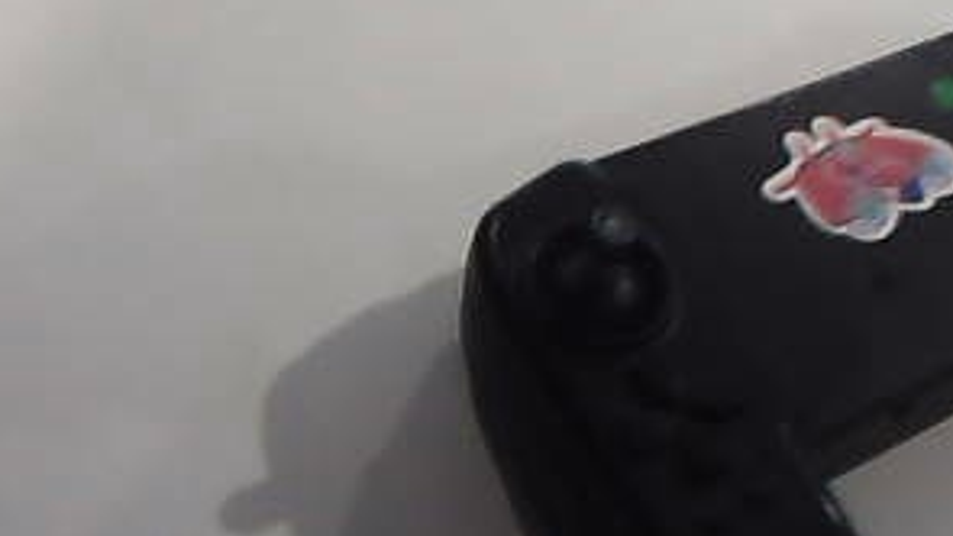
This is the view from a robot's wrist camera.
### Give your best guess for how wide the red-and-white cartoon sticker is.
Looks like 1.4 inches.

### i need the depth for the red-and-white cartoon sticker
That's 13.2 inches.

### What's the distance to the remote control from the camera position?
About 11.7 inches.

